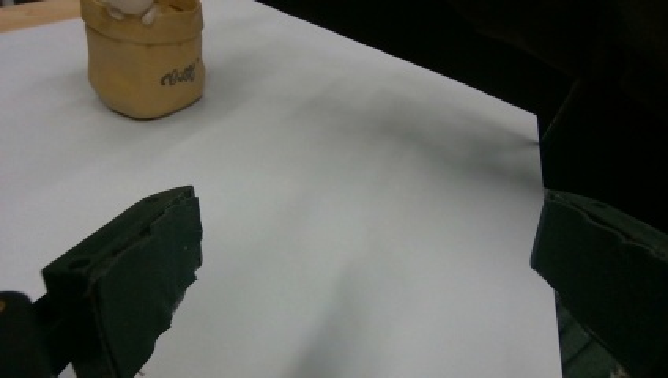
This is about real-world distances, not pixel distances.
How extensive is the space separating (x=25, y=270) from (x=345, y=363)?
0.533 ft

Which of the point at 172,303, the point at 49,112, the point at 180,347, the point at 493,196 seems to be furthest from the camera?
the point at 493,196

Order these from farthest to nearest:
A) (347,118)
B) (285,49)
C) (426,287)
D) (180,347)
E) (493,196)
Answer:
1. (285,49)
2. (347,118)
3. (493,196)
4. (426,287)
5. (180,347)

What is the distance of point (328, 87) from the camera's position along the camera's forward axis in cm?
37.5

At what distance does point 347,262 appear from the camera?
0.213m

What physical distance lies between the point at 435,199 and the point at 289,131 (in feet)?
0.448

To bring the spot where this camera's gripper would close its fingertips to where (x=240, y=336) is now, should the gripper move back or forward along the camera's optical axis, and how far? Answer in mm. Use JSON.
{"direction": "forward", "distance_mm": 53}

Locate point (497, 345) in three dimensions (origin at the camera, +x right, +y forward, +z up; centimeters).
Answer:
(9.4, 19.6, -9.0)

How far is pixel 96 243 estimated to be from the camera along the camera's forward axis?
0.063 meters

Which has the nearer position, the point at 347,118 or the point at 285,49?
the point at 347,118

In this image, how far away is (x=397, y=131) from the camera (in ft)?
1.121

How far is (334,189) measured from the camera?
0.258 meters

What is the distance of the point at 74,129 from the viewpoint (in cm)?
24.0

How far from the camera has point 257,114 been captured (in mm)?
306

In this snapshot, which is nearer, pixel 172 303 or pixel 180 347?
pixel 172 303

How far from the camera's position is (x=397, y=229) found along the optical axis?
0.244 meters

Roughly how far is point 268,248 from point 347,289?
0.053 m

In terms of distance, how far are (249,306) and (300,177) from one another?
0.109 metres

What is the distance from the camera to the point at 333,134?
0.311 m

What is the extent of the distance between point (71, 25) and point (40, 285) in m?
0.306

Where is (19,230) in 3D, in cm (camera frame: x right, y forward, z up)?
(-16.5, 17.8, -2.2)

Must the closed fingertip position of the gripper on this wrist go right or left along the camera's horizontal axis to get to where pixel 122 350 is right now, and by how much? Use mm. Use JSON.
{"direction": "left", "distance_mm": 47}

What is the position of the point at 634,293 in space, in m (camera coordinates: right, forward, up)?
(0.057, 0.064, -0.020)

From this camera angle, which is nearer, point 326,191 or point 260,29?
point 326,191

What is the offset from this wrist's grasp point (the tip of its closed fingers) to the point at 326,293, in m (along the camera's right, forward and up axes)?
(-0.014, 0.080, -0.052)

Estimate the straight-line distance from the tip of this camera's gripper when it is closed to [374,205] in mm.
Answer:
144

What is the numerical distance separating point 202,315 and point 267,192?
95 millimetres
